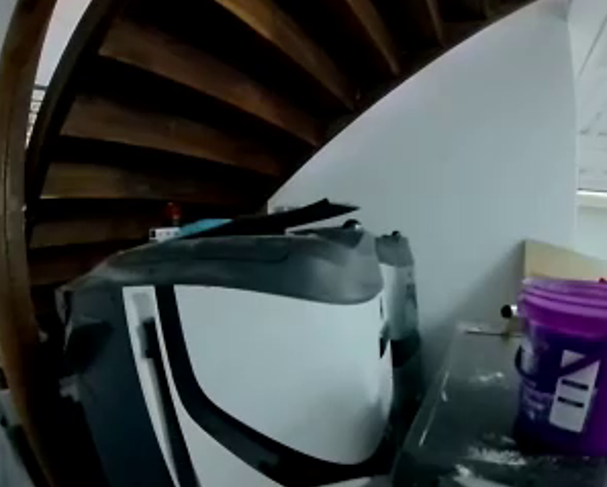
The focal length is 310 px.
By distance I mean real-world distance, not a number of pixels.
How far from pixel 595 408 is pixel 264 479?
1.576 feet

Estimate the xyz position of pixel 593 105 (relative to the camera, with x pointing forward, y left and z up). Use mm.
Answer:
(2181, -2646, 1614)

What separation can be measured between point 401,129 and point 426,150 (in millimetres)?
168

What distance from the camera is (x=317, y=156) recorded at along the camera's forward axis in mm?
1789

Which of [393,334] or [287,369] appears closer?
[287,369]

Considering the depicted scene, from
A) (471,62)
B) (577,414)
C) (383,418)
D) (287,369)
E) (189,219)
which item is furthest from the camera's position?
(189,219)

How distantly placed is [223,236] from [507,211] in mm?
1344

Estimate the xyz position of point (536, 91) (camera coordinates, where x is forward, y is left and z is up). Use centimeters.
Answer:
(124.4, -106.7, 84.9)

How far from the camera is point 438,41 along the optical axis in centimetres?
136.5

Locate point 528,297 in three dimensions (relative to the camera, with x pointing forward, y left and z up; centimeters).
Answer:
(23.9, -21.2, -4.3)

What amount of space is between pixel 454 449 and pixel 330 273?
1.012ft

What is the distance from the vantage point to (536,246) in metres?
1.202

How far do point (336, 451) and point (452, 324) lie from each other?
1.257 m

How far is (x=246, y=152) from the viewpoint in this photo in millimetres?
1611

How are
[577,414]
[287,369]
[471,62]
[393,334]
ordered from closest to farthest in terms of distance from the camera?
[577,414]
[287,369]
[393,334]
[471,62]

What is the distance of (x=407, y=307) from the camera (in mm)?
1172

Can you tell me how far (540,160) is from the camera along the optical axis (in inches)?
49.01

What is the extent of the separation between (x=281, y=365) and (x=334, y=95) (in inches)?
53.19

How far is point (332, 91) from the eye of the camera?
1.427 meters

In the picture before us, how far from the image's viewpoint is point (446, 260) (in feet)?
4.823

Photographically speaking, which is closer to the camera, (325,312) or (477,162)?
(325,312)

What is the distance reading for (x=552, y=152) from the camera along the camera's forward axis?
121.6cm

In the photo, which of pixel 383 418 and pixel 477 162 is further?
pixel 477 162
